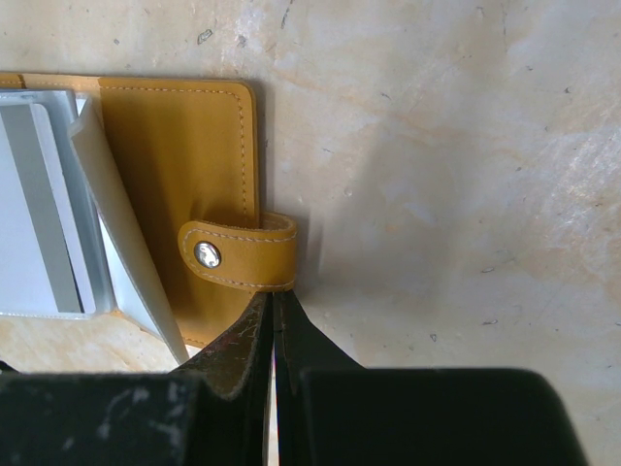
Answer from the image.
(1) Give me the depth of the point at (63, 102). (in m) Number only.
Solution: 0.145
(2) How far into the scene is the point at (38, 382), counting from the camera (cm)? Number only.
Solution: 3.1
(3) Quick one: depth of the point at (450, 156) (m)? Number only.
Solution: 0.115
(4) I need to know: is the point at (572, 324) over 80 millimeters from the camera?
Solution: yes
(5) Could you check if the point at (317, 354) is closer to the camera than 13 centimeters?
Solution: yes
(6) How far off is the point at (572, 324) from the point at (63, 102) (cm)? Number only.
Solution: 17.9
